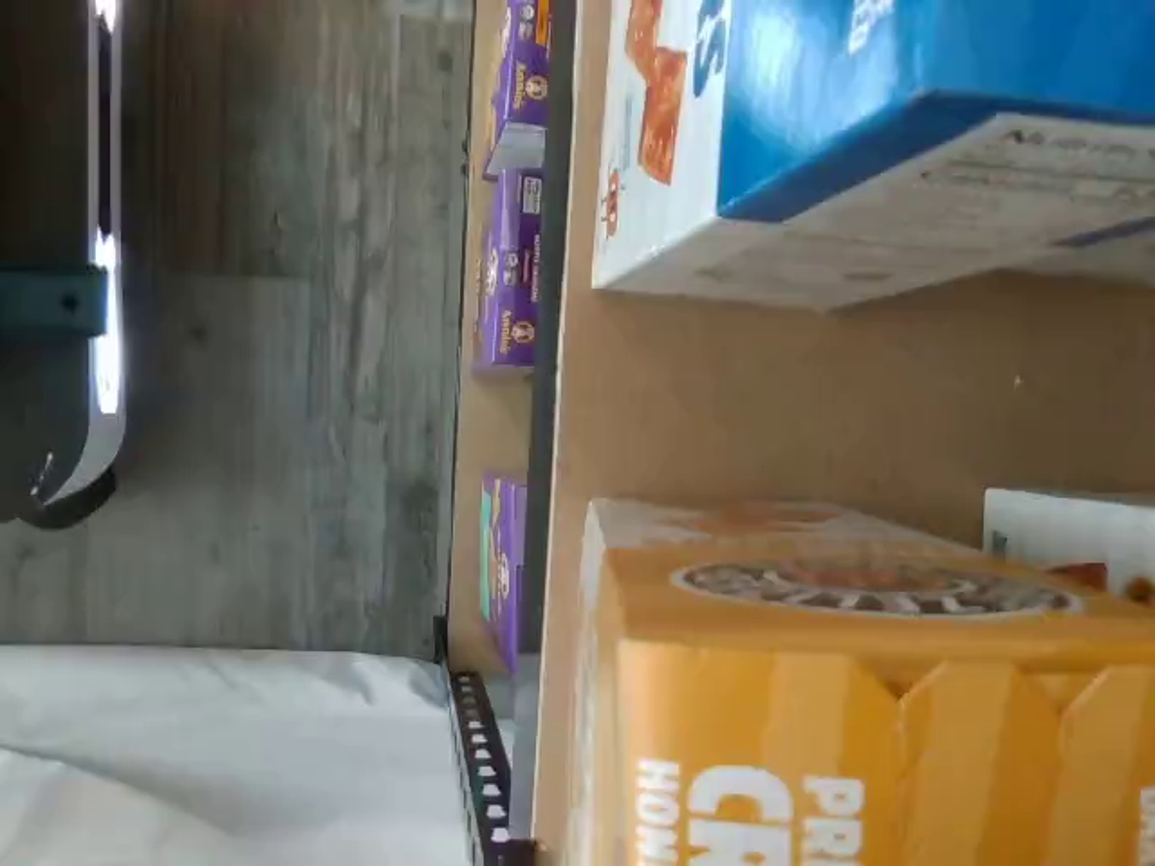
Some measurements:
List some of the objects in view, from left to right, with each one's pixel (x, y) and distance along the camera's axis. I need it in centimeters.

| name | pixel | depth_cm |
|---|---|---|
| white sheet | [110, 756] | 96.5 |
| purple box | [504, 500] | 82.6 |
| purple box | [509, 267] | 77.1 |
| purple box | [517, 121] | 77.1 |
| blue and white box | [823, 154] | 14.5 |
| white box | [1099, 542] | 28.4 |

